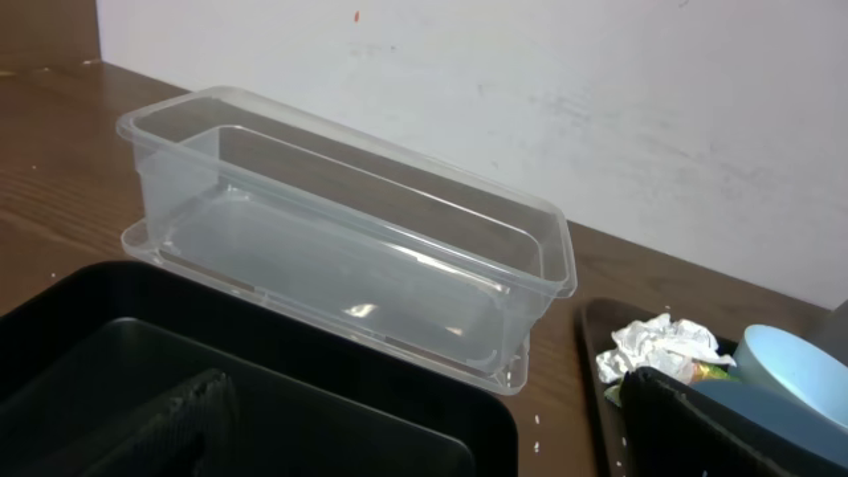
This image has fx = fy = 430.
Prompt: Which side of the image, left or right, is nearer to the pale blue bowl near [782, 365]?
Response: Right

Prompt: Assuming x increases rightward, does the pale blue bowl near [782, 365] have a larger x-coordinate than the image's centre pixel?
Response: Yes

